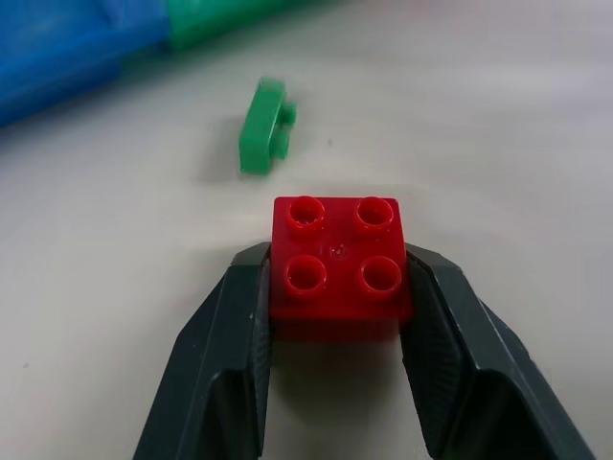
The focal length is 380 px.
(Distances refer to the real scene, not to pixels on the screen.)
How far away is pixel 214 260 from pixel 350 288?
38mm

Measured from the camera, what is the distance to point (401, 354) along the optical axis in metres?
0.084

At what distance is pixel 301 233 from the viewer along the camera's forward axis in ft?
0.304

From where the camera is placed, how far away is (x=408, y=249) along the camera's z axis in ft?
0.304

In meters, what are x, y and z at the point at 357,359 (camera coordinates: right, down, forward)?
(0.011, 0.029, 0.084)

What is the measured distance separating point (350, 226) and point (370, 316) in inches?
0.90

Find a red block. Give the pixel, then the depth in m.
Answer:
(337,257), 0.089 m

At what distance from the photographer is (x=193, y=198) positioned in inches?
4.94

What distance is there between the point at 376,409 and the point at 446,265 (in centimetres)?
3.5

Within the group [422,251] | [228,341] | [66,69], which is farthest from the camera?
[66,69]

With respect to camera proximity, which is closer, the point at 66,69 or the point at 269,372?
the point at 269,372

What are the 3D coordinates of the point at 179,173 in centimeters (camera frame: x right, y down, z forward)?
(-4.5, -2.1, 13.4)

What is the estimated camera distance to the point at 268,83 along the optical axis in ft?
0.474

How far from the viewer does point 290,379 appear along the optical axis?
8.4cm

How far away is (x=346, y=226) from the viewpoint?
0.307 feet

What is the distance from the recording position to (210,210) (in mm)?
120

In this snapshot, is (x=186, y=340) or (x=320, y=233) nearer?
(x=186, y=340)
